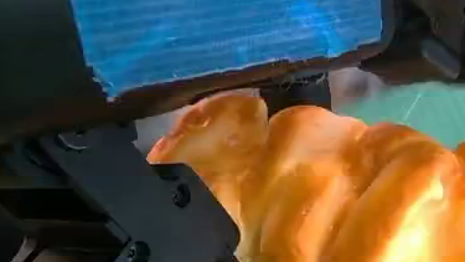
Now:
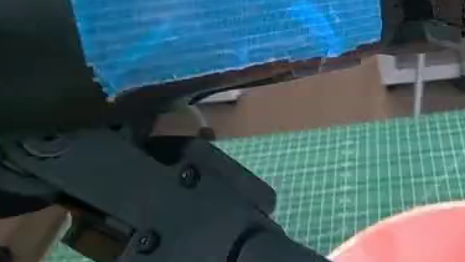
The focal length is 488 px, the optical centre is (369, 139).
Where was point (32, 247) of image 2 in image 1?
out of view
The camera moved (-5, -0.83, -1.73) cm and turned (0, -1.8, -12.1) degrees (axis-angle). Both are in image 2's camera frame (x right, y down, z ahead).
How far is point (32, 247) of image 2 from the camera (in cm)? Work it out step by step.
Same point in image 1: out of view, so can't triangulate
Depth by eye: about 145.0 cm
